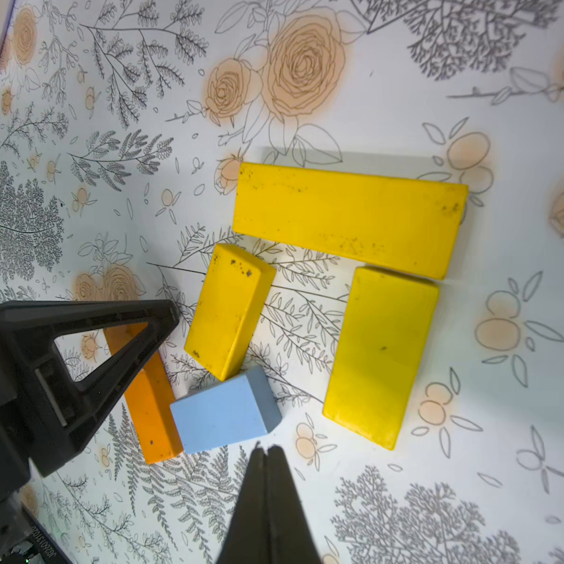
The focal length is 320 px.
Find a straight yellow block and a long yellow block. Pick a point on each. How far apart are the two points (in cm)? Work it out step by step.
Straight yellow block: at (380, 356), depth ≈ 11.9 cm
Long yellow block: at (349, 220), depth ≈ 12.1 cm
Difference in the image plane ≈ 4.9 cm
Depth difference = 12.1 − 11.9 = 0.2 cm
Distance = √(difference in the image plane² + depth difference²) = √(4.9² + 0.2²) = 4.9 cm
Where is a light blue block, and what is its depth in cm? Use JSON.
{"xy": [224, 411], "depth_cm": 16.1}
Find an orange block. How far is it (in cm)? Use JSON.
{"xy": [148, 405], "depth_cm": 19.2}
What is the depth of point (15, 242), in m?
0.295
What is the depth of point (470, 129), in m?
0.112
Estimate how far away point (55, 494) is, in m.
0.294
